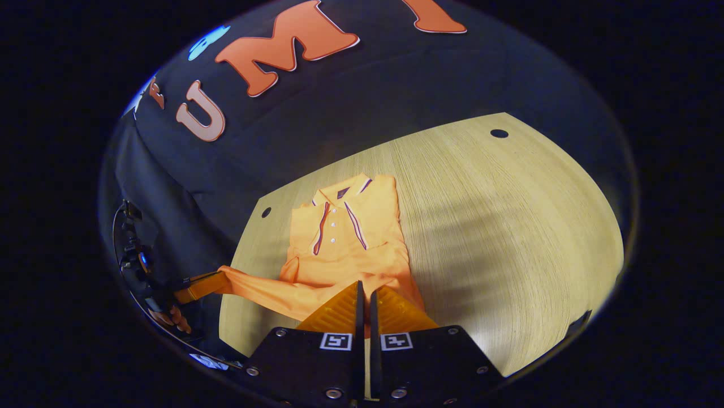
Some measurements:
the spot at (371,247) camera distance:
30.6 cm
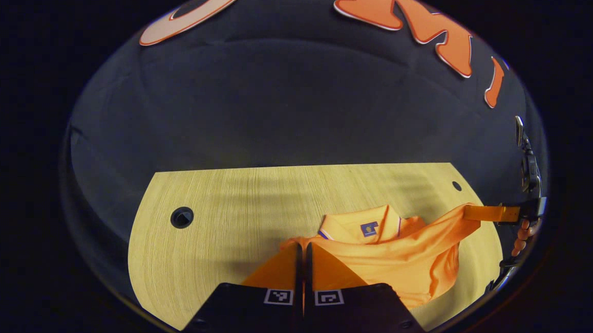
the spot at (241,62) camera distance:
19.2 cm
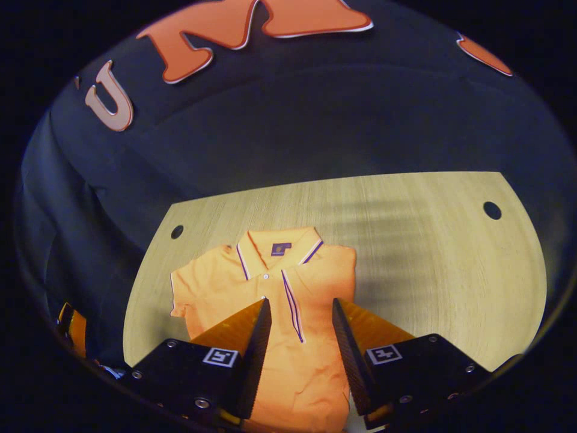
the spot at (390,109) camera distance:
25.6 cm
